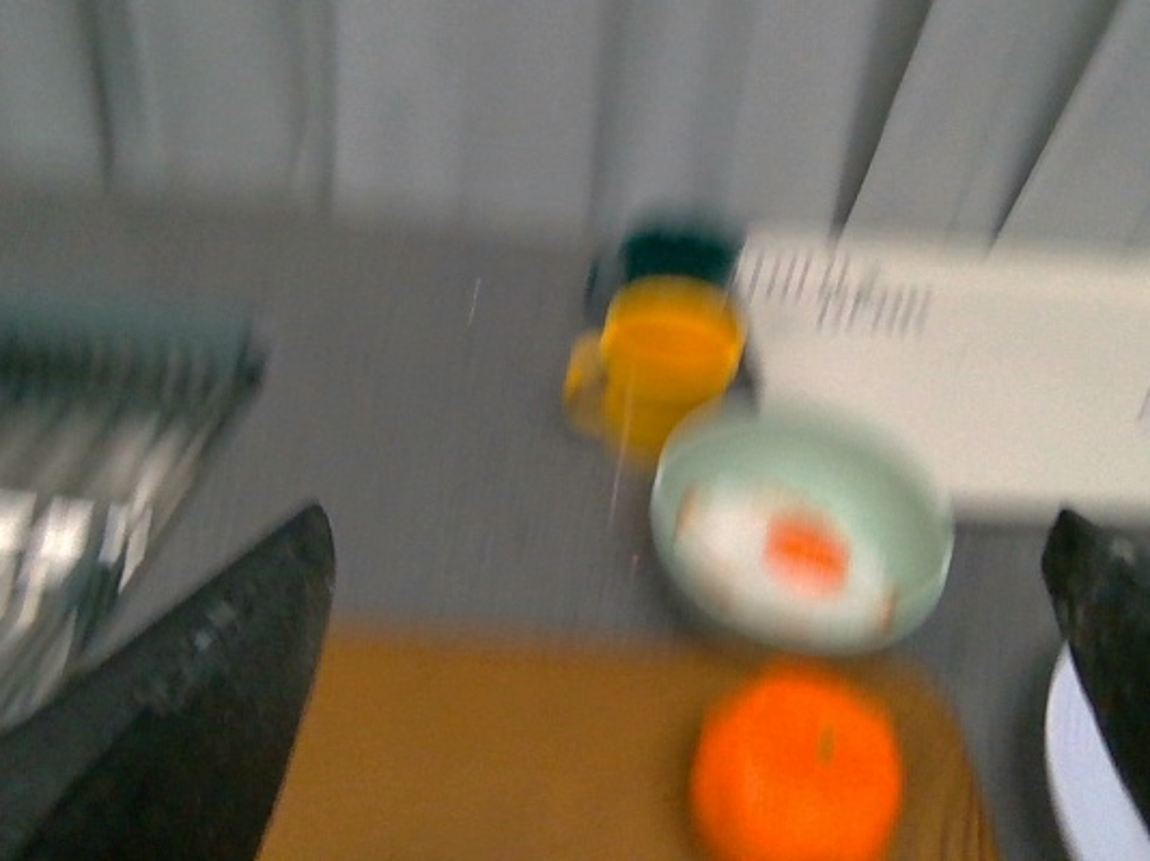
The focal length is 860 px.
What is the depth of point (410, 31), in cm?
60.4
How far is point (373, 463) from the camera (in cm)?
45.8
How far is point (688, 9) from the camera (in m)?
0.579
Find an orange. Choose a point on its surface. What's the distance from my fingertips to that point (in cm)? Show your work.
Where the fingertips would meet: at (684, 513), depth ≈ 10.2 cm
Orange: at (797, 780), depth ≈ 28.0 cm
Forward = object depth - fingertip depth = 28.0 - 10.2 = 17.8 cm
Right of the fingertips ≈ 5.5 cm
Down from the fingertips ≈ 12.0 cm
Total distance = √(forward² + right² + down²) = √(17.8² + 5.5² + 12.0²) = 22.2 cm
